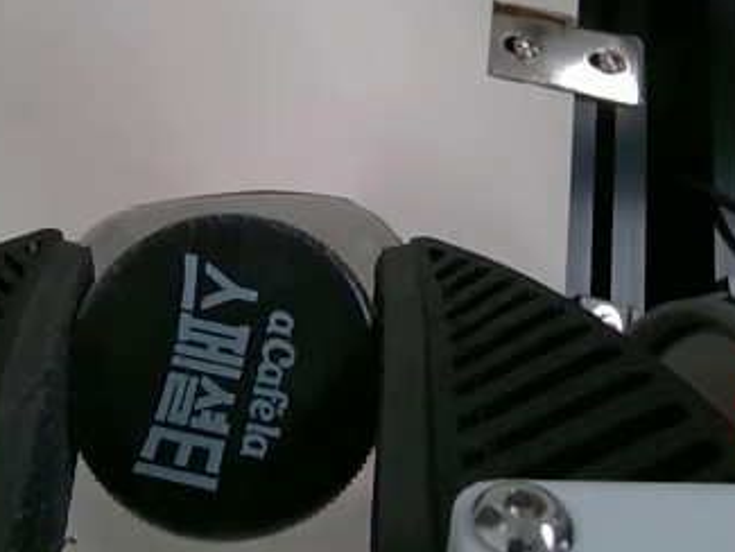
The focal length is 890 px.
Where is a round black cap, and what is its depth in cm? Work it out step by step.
Pixel: (227, 385)
Edge pixels: (225, 216), (225, 537)
Size in the image = 537 - 216 = 321 px
Real size ≈ 3.8 cm
Distance from the camera = focal length · real size / size in the image = 890 · 3.8 / 321 = 10.5 cm
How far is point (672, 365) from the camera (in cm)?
25.0
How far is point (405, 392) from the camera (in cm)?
9.3
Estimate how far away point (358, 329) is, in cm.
10.9
